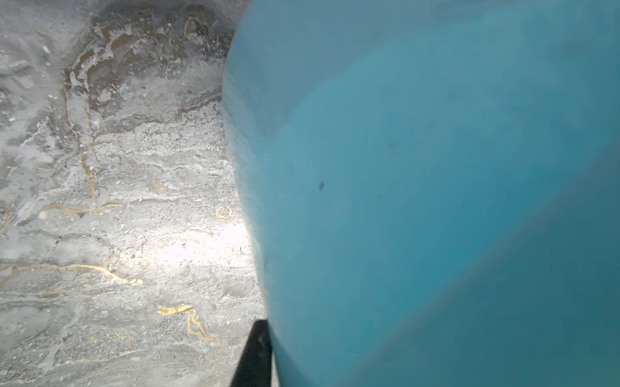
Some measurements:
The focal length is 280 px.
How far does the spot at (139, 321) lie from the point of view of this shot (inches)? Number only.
8.8
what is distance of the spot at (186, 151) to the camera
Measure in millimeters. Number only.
211
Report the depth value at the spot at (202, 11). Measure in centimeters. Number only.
19.1
